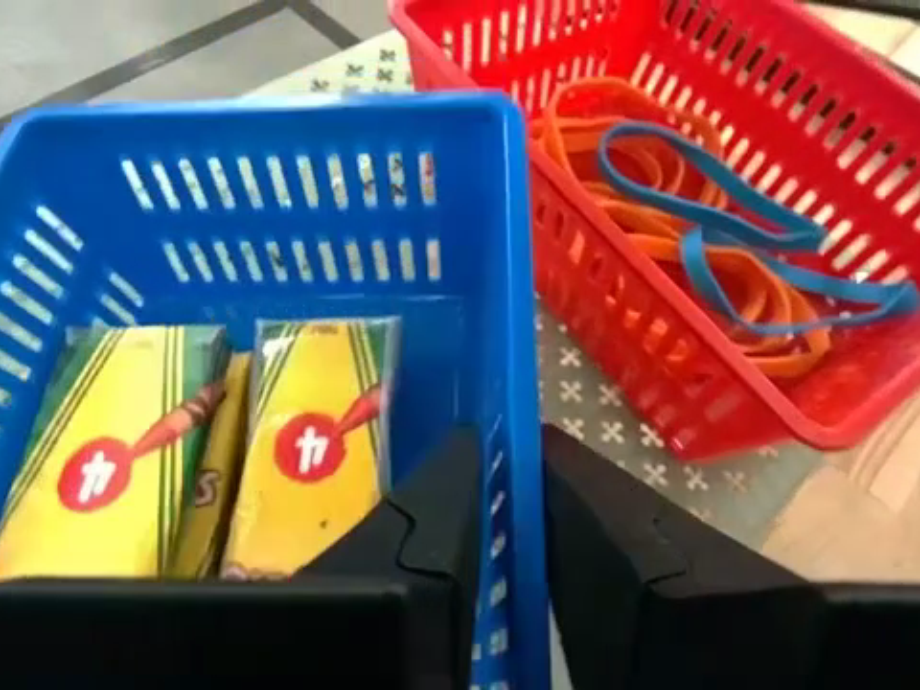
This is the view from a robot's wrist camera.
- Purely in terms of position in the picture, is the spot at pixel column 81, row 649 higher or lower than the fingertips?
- lower
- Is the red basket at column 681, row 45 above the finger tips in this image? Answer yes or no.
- yes
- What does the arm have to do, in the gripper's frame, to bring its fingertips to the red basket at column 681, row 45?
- 130 mm right, then 101 mm up, then 313 mm forward
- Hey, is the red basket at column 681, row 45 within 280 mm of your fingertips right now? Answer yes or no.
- no
